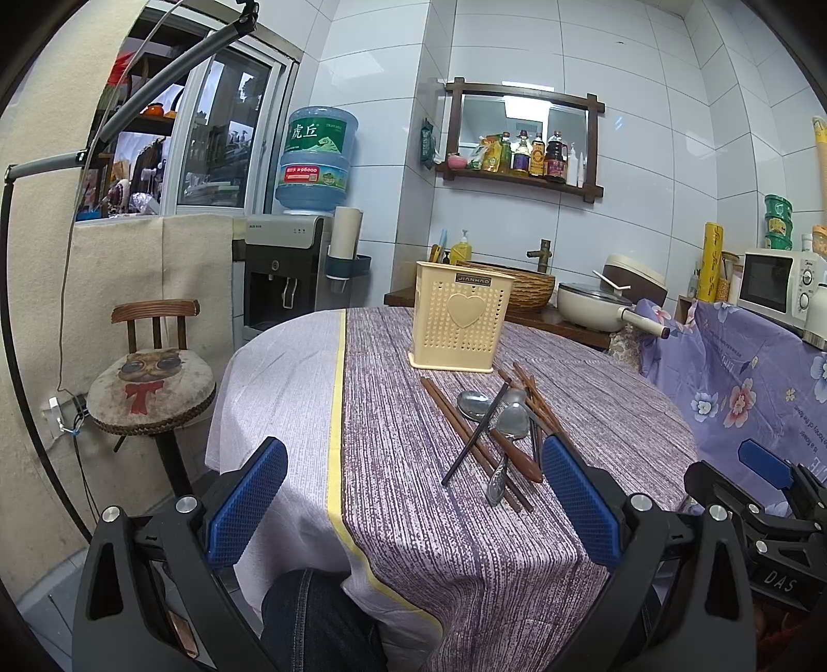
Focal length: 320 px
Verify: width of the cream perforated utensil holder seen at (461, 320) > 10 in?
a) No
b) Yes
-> a) No
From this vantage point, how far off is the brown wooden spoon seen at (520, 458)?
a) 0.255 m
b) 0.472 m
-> a) 0.255 m
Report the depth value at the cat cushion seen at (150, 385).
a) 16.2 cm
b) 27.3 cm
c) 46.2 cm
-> c) 46.2 cm
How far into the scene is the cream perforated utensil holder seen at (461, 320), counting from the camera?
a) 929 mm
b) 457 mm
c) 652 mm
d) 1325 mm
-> b) 457 mm
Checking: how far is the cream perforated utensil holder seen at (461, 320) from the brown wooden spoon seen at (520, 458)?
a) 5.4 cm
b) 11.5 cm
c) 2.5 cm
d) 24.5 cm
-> d) 24.5 cm
